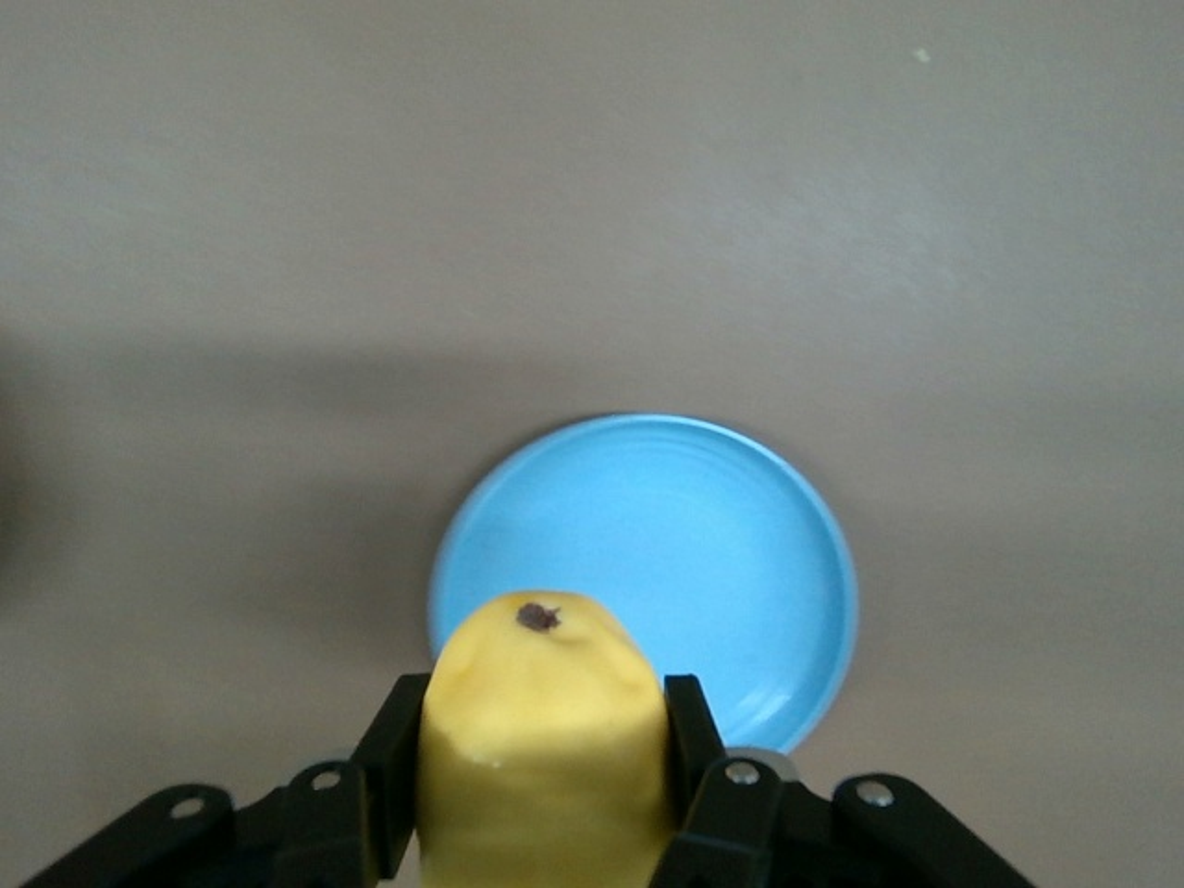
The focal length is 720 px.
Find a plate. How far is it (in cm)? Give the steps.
Position in the image: (672, 518)
Edges: (462, 504), (854, 625)
Size in the image = √((854 − 462)² + (625 − 504)²) = 410 px
Actual size ≈ 18.9 cm
Distance = focal length × actual size ÷ size in the image = 720 × 18.9 ÷ 410 = 33.2 cm
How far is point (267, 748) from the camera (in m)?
0.37
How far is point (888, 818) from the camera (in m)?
0.10
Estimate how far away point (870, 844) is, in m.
0.10
